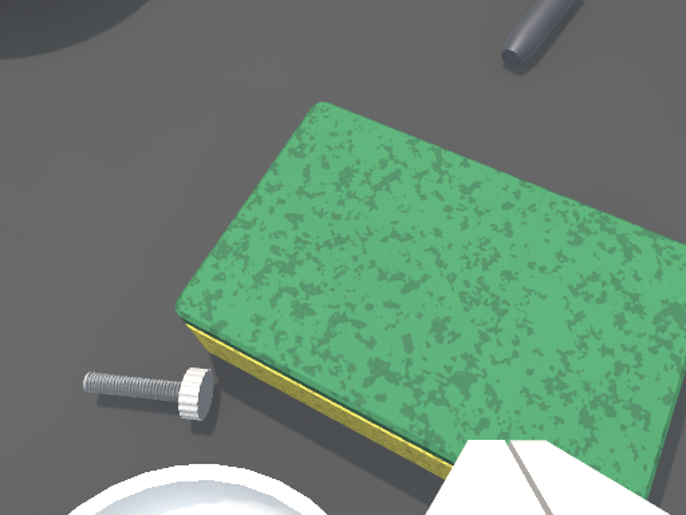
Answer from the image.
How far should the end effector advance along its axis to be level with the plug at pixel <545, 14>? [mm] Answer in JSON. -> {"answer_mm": 114}
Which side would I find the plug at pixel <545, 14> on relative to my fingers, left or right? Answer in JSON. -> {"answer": "right"}
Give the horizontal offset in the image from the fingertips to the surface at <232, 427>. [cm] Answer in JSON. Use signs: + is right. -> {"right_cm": -5.6}
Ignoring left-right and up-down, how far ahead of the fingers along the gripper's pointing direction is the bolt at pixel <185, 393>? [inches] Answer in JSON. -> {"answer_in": 1.5}
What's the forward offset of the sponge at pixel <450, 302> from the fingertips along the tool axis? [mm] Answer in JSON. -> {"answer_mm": 33}
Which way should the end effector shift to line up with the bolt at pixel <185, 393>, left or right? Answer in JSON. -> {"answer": "left"}
